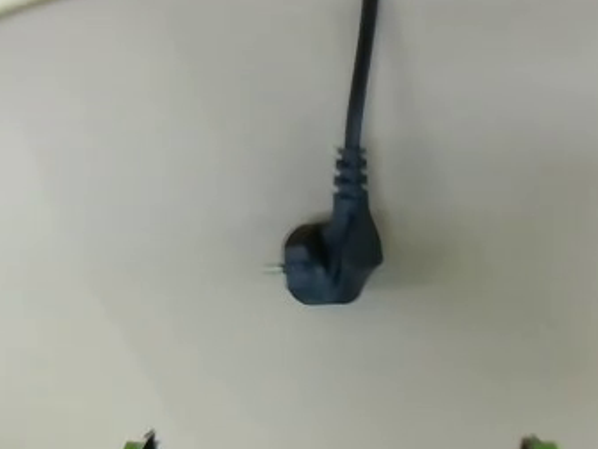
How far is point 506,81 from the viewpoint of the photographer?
0.251 meters

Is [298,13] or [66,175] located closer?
[298,13]

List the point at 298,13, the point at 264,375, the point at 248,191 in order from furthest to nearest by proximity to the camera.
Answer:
the point at 264,375 > the point at 248,191 > the point at 298,13

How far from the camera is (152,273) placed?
1.106ft

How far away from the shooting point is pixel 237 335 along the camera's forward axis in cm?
32.6

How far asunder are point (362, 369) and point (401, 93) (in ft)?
0.430

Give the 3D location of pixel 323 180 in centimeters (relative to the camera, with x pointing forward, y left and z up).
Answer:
(29.0, -1.1, 2.0)

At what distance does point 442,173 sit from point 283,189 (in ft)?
0.242

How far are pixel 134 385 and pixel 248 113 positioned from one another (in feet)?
0.574

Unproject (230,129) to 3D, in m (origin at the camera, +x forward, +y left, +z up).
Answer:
(0.301, 0.032, 0.045)

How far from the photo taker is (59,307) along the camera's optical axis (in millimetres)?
370

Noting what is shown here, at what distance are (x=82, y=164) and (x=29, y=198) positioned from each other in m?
0.049

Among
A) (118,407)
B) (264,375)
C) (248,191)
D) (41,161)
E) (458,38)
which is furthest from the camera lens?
(118,407)

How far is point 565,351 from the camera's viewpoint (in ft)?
0.872

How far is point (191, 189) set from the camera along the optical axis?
316mm

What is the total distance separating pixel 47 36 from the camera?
1.077 ft

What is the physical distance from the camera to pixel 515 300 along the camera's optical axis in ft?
0.885

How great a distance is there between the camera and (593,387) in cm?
26.4

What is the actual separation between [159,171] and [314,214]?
8.4 cm

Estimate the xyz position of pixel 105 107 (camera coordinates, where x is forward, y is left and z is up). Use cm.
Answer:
(32.4, 10.0, 6.2)

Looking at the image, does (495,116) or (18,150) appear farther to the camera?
(18,150)

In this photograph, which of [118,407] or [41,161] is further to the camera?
[118,407]

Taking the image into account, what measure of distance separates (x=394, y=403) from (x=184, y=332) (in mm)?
117
